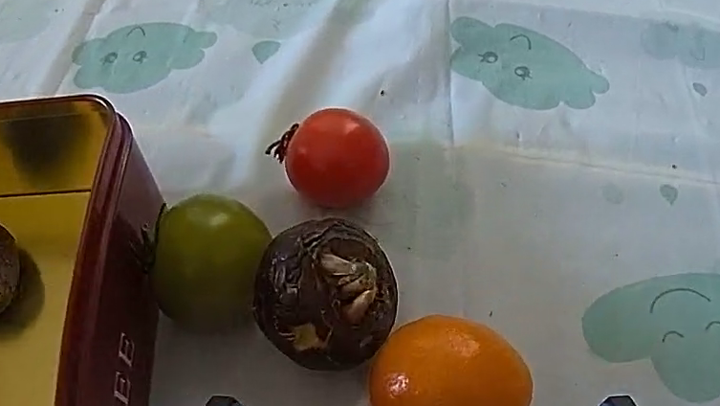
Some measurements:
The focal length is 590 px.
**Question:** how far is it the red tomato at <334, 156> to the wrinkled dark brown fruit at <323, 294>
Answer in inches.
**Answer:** 1.9 in

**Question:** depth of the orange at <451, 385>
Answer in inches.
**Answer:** 5.4 in

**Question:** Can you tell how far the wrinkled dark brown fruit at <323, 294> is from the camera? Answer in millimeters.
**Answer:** 141 mm

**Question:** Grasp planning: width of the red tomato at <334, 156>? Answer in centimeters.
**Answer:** 3.0 cm

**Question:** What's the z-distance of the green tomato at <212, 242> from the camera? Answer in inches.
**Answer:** 5.7 in

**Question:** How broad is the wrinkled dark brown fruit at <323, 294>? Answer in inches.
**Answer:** 1.4 in

